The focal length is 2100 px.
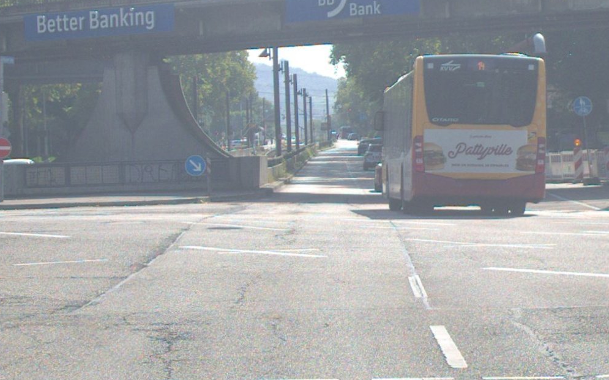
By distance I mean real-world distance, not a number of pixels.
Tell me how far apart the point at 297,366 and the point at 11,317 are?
501 cm

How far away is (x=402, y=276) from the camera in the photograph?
22801 millimetres

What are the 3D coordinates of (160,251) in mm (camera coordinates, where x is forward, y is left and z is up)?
(27115, 1862, -788)

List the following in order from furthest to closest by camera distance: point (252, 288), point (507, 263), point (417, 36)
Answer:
point (417, 36) → point (507, 263) → point (252, 288)

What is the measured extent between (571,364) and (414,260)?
10.9 meters

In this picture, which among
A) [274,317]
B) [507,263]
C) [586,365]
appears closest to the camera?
[586,365]

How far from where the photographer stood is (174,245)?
28283 mm

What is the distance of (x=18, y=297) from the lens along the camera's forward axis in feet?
67.9

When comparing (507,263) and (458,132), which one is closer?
(507,263)

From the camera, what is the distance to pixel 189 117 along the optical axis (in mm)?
71206

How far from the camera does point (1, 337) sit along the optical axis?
16.6 meters

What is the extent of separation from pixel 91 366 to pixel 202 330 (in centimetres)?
253

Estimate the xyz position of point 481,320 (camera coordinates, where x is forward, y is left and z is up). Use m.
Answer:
(17.68, -1.49, -1.10)

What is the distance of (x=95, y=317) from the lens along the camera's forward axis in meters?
18.6

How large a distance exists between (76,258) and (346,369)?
1270 centimetres

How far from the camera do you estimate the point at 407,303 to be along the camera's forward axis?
63.9 ft

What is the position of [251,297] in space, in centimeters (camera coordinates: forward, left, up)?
(2019, 51, -103)

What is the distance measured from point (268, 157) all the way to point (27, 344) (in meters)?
52.7

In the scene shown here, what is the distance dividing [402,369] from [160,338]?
312 centimetres

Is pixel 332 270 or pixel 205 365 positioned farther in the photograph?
pixel 332 270

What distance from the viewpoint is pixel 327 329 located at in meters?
16.9

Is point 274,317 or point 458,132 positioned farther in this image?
point 458,132

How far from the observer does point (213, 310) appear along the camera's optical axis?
749 inches
